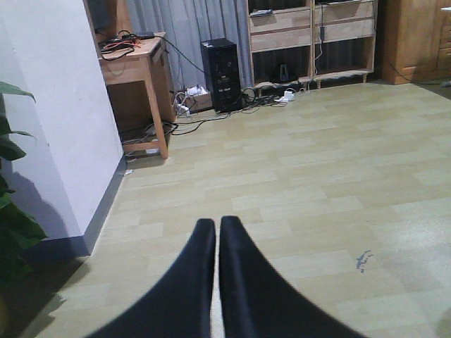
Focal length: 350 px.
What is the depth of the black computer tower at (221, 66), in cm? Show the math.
True span ≈ 65.6 cm
Edges: (217, 39), (228, 111)
Span in pixels = √((228 - 217)² + (111 - 39)²) = 73 px
Depth = focal length × true span / span in pixels = 350 × 65.6 / 73 = 314.5 cm
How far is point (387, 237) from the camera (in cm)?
143.9
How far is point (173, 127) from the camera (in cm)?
298.3
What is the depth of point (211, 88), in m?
3.145
